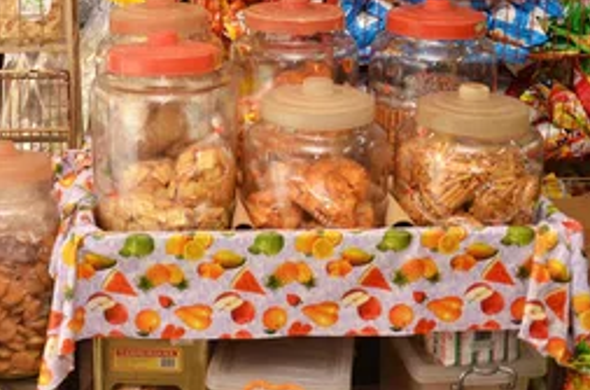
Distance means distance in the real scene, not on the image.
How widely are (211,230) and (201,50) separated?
36 centimetres

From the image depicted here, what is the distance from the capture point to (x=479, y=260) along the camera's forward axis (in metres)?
2.17

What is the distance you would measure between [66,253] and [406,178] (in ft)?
2.47

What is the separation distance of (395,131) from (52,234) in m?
0.85

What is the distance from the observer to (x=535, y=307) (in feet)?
7.19

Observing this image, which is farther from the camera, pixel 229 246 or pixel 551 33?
pixel 551 33

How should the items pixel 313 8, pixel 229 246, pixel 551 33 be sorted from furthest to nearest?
pixel 551 33, pixel 313 8, pixel 229 246

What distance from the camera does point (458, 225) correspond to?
2190mm

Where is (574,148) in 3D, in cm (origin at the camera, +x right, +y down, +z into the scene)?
(90, -16, 361)

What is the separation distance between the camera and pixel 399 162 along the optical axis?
237 cm

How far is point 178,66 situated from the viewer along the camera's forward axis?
6.89 feet

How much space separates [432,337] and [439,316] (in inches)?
5.1

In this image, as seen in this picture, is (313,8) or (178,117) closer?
(178,117)

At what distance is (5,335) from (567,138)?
2.01 m

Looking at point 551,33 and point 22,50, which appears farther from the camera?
point 551,33

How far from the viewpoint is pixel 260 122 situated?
2.24 meters

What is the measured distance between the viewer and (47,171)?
238 cm

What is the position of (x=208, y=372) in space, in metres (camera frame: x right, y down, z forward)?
(-0.19, 0.38, 2.29)

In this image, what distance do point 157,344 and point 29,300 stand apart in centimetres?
35

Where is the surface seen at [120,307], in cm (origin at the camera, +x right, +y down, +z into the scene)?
(-35, 22, 210)

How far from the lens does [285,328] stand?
2.16 meters

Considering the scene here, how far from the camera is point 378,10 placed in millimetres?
3408

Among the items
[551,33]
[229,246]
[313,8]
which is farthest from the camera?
[551,33]
